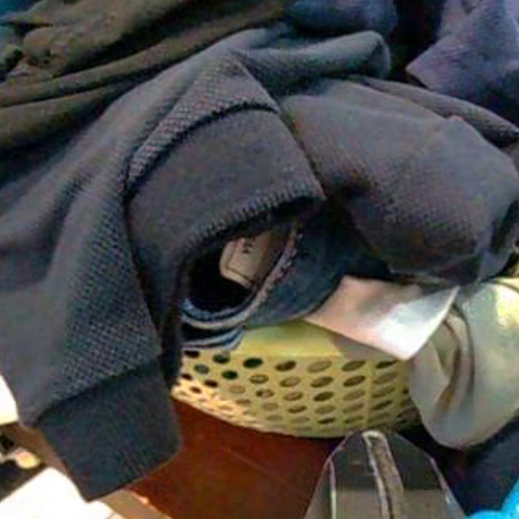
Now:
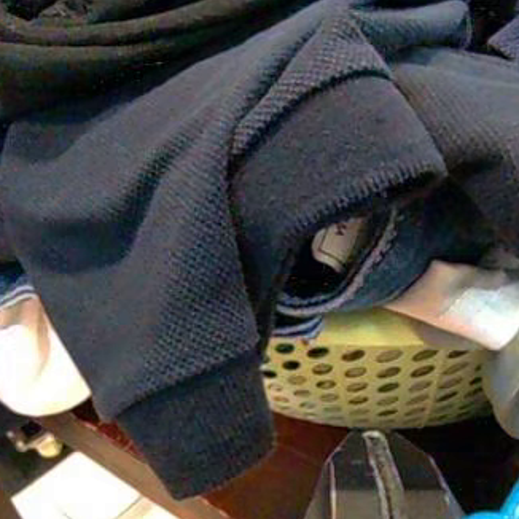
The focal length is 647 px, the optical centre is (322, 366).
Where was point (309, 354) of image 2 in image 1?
[244, 364]
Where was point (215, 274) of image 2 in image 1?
[113, 292]
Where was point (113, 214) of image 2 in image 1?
[32, 238]
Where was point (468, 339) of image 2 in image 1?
[381, 351]
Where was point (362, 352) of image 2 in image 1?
[293, 363]
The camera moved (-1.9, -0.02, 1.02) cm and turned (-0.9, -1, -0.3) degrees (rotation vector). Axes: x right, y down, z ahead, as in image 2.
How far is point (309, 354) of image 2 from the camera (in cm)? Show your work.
In image 1: (244, 364)
Lens distortion: small
Without the rotation = (244, 364) rotated by (0.9, 1, 0.3) degrees = (255, 353)
Shift in x = 255 - 309 = -54 px
Pixels from centre = 255 - 322 = -67 px
Depth = (focal length · move right - pixels from centre · move ahead) / shift = (647 · (-1.9) - (-67) · 1.02) / (-54) = (-1229.3 - (-68.34)) / (-54) = -1160.96 / (-54) = 21.5 cm
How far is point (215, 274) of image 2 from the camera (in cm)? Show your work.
In image 1: (113, 292)
Lens distortion: small
Without the rotation = (113, 292) rotated by (0.9, 1, 0.3) degrees = (125, 281)
Shift in x = 125 - 215 = -90 px
Pixels from centre = 125 - 322 = -197 px
Depth = (focal length · move right - pixels from centre · move ahead) / shift = (647 · (-1.9) - (-197) · 1.02) / (-90) = (-1229.3 - (-200.94)) / (-90) = -1028.36 / (-90) = 11.4 cm
